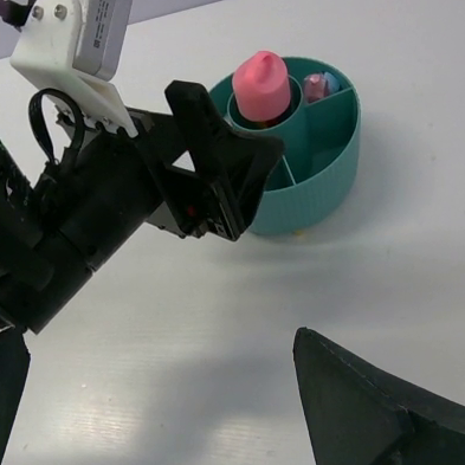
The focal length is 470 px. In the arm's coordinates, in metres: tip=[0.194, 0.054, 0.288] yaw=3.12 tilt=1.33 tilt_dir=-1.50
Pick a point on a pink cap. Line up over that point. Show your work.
Pink cap: at (259, 81)
Where the gripper would land: (287, 436)
Offset right in the image ≈ 0.025 m (as if seen from straight overhead; perspective puts the point's pixel left of the landing spot)
Offset up in the image ≈ 0.231 m
Image right, in the arm's axes = (cos(yaw), sin(yaw)) = (cos(3.12), sin(3.12)) = (-1.000, 0.022)
Image up, in the arm's axes = (-sin(yaw), cos(yaw)) = (-0.022, -1.000)
Move = offset right · image right + offset up · image up = 0.025 · (-1.000, 0.022) + 0.231 · (-0.022, -1.000) = (-0.030, -0.230) m
New position = tip + move = (0.194, 0.054) + (-0.030, -0.230) = (0.164, -0.176) m
Distance to move = √((-0.030)² + (-0.230)²) = 0.232 m
Lined up already (within 0.02 m)? 0.232 ≥ 0.02, so no
